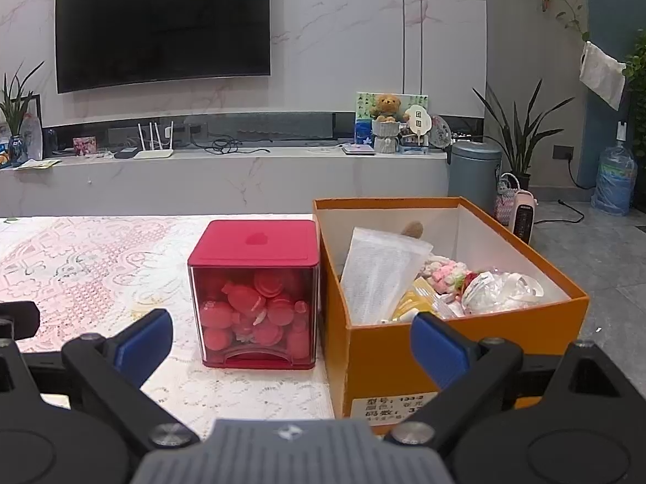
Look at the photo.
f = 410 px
the box @ (252,270) span across (inches) = 4
estimated depth of the white cloth @ (600,71) (inches) = 68
spatial distance the white cloth @ (600,71) to the box @ (252,270) (inches) = 93
the box @ (252,270) distance to camera (inches) = 14
